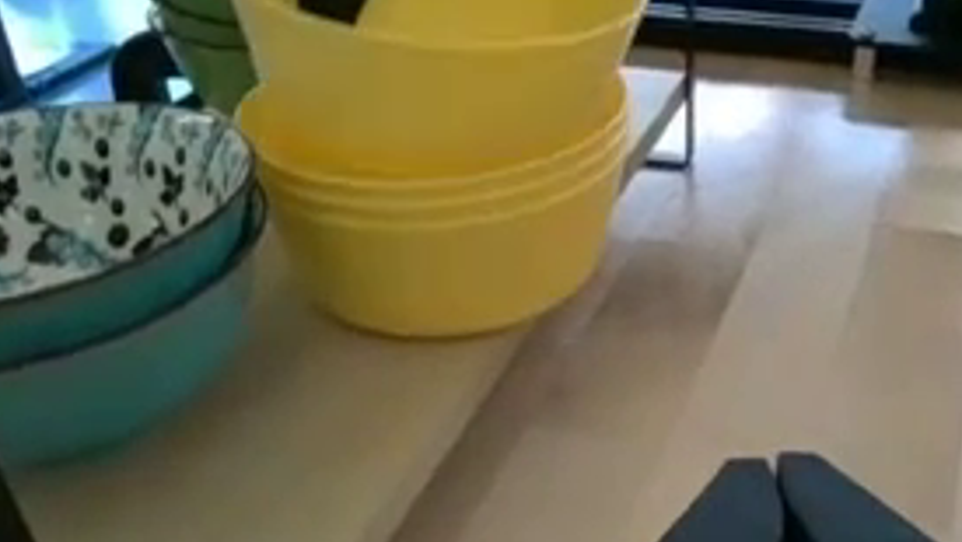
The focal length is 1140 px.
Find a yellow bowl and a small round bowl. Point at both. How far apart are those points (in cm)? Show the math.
Yellow bowl: pixel (435, 89), depth ~ 28.7 cm
Small round bowl: pixel (61, 208), depth ~ 32.1 cm
Gap in the image plane ~ 11.6 cm
Depth gap = 32.1 - 28.7 = 3.4 cm
Total distance = sqrt(gap in the image plane**2 + depth gap**2) = sqrt(11.6**2 + 3.4**2) = 12.1 cm
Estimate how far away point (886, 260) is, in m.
0.475
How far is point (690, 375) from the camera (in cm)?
40.7
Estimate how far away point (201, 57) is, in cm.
40.9
